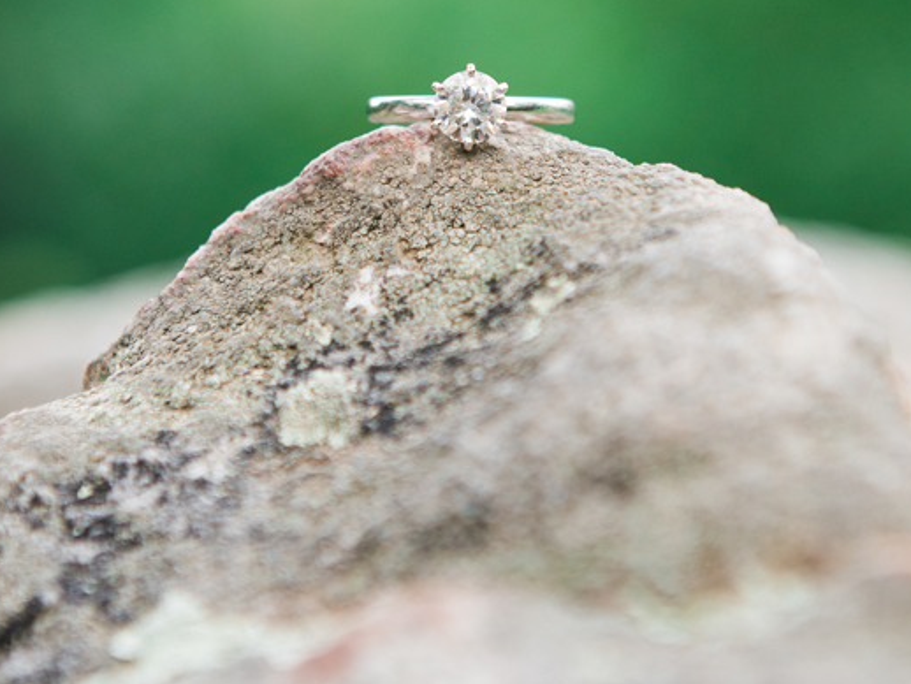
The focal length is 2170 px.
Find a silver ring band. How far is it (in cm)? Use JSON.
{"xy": [428, 108], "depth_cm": 19.5}
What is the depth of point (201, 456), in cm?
17.2
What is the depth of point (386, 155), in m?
0.191
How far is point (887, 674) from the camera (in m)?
0.139
